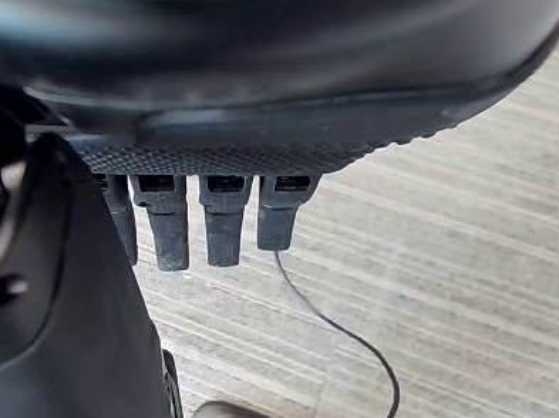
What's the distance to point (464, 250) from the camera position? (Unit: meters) Depth: 0.571 m.
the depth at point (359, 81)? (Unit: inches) Approximately 2.5 in.
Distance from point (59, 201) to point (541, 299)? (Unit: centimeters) That's roughly 62.1 cm.
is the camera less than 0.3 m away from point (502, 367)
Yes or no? No
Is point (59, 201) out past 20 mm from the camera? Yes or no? Yes
